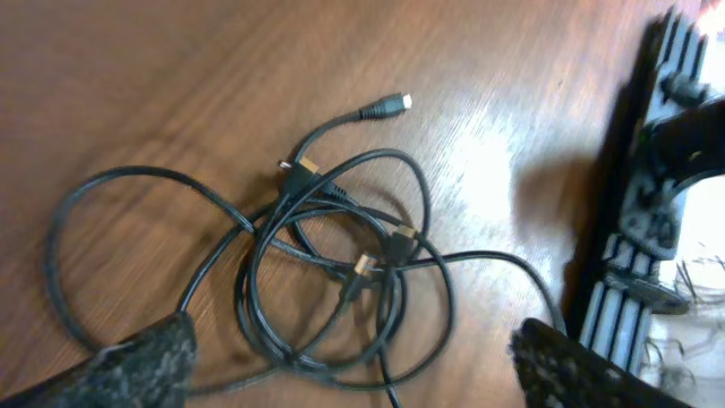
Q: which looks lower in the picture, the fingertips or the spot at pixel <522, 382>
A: the spot at pixel <522, 382>
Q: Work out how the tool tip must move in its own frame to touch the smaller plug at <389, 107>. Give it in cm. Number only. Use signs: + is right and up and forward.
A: [2.1, 1.2, 23.4]
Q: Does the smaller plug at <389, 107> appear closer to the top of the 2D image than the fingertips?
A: yes
